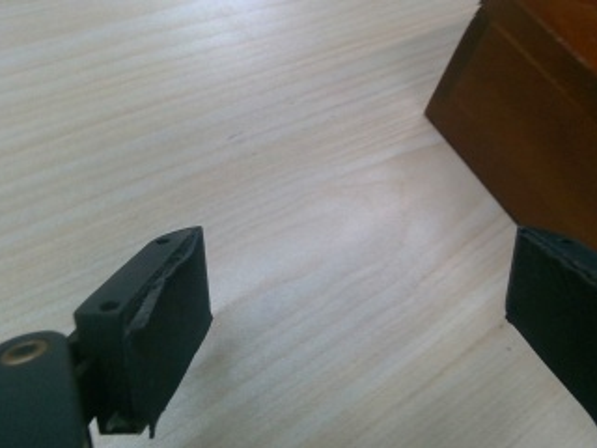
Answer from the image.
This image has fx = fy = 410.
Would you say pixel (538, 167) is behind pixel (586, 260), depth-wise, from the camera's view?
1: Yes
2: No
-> 1
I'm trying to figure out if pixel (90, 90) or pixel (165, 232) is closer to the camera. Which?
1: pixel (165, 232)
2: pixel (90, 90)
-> 1
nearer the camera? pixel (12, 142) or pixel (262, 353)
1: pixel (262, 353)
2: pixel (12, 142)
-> 1
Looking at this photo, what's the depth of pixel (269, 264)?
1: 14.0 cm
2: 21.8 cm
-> 1
